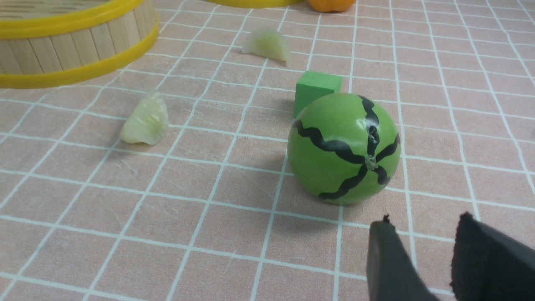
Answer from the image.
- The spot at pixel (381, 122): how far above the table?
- 7.0 cm.
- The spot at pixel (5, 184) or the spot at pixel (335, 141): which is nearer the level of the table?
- The spot at pixel (5, 184).
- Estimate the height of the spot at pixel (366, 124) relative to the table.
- 7.1 cm.
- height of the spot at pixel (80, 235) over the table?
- 0.0 cm.
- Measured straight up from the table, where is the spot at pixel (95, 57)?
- 2.2 cm.
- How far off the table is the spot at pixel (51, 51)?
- 3.8 cm.
